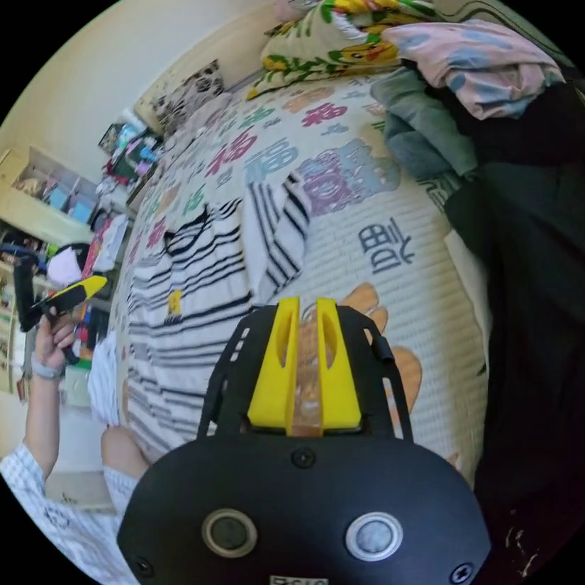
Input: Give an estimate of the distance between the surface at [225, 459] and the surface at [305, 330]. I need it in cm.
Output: About 23 cm.
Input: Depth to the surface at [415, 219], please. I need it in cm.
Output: About 25 cm.
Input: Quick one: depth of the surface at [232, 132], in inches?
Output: About 27 in.
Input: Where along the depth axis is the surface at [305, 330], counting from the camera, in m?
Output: About 0.27 m.
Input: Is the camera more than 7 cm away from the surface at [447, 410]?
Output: Yes.
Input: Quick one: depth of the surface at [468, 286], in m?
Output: About 0.18 m.
